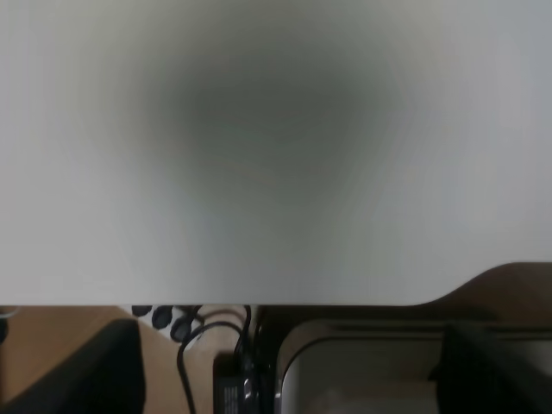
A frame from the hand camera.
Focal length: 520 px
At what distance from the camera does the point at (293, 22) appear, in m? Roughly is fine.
0.27m.
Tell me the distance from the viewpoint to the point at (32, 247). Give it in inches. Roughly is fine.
10in.
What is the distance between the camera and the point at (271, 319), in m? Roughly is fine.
0.98m.
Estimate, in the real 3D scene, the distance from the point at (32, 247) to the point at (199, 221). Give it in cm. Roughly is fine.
8cm.
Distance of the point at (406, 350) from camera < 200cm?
Yes.
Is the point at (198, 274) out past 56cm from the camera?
No.
